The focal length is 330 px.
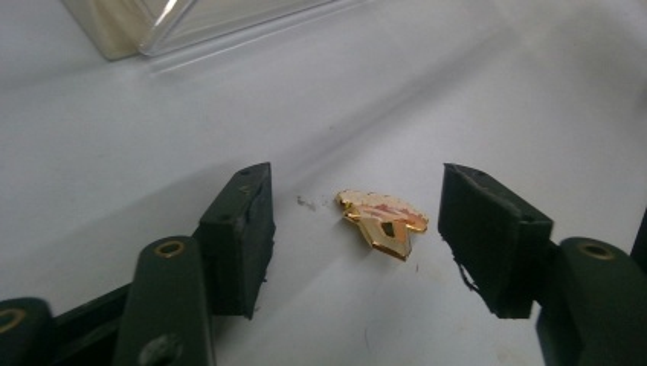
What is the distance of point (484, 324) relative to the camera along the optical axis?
13.2 cm

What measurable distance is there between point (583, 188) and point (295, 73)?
7.27 inches

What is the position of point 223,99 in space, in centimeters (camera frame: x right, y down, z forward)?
(-3.8, -3.2, 12.6)

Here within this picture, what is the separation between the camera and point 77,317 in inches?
2.32

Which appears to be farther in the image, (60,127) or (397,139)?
(397,139)

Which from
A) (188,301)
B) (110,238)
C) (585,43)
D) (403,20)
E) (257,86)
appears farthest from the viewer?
(585,43)

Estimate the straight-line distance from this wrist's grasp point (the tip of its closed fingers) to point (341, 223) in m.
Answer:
0.016

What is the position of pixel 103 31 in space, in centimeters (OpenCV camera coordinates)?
(-7.2, -4.9, 10.7)

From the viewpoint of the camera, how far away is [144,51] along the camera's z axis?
0.120 m

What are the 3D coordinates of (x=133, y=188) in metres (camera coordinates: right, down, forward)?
(-0.058, 0.002, 0.102)

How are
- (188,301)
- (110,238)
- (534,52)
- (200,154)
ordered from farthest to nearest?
(534,52) → (200,154) → (110,238) → (188,301)

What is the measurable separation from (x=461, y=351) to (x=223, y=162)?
0.368 ft

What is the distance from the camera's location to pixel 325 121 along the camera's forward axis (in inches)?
5.58

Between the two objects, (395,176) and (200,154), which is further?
(395,176)

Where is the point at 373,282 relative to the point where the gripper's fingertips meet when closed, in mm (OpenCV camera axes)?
(8, 30, 8)

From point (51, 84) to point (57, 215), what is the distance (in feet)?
0.145

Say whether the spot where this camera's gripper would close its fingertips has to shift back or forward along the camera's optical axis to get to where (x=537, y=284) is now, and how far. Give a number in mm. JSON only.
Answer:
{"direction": "back", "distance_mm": 43}

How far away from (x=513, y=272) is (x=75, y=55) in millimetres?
144

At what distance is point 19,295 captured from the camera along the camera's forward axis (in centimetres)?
8.2

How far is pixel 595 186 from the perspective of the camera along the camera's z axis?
0.204 meters

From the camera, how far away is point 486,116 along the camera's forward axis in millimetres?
188

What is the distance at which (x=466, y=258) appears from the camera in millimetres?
85

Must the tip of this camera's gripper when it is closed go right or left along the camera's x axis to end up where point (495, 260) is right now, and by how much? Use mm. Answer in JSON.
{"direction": "right", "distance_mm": 28}

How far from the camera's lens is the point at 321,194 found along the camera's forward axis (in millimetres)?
127

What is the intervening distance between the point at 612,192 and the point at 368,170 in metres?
0.179

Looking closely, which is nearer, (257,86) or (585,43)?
(257,86)
